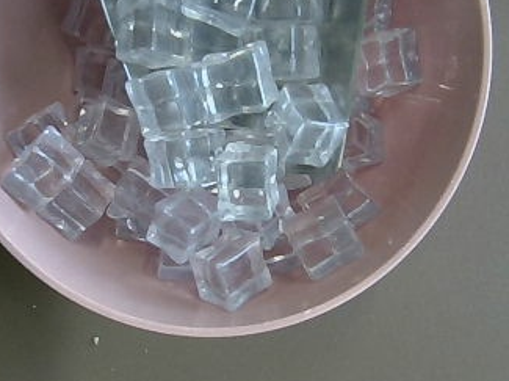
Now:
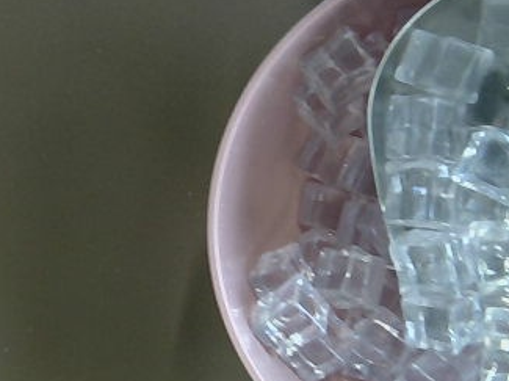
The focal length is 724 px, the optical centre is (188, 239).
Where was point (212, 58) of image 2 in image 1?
out of view
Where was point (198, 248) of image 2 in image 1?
out of view
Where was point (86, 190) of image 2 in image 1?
out of view
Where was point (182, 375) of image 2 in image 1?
out of view
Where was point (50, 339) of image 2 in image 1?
out of view
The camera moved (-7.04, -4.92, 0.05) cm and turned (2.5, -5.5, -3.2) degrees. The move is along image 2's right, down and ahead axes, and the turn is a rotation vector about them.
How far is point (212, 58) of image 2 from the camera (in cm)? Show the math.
Same point in image 1: out of view, so can't triangulate
Depth: about 35.8 cm
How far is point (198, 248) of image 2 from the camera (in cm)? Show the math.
Same point in image 1: out of view, so can't triangulate
Depth: about 36.3 cm
